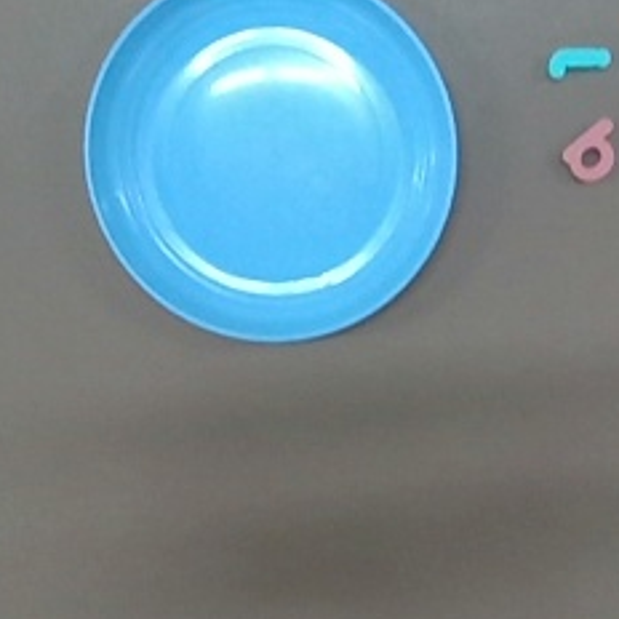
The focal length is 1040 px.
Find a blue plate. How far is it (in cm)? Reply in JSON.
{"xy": [268, 110], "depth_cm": 56.0}
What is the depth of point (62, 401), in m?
0.604
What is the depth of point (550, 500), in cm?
61.2
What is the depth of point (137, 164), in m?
0.563
